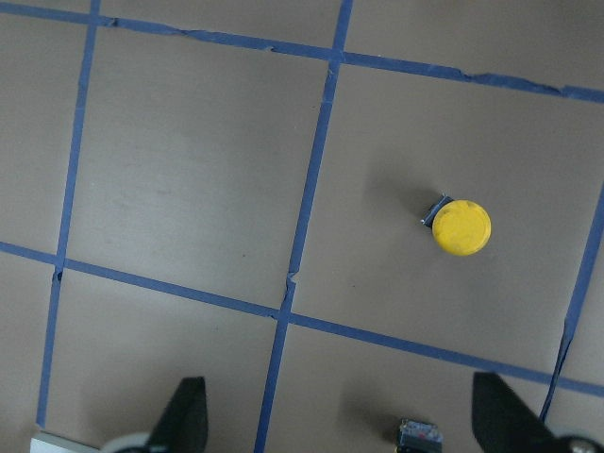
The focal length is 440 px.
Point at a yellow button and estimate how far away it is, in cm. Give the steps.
Position in the image: (462, 224)
Edges: (432, 227), (490, 227)
Span in pixels = 490 - 432 = 58 px
Real span ≈ 3.8 cm
Depth = focal length · real span / span in pixels = 440 · 3.8 / 58 = 28.8 cm
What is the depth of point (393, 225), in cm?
39.0
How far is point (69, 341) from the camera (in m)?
0.462
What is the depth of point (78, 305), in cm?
45.5
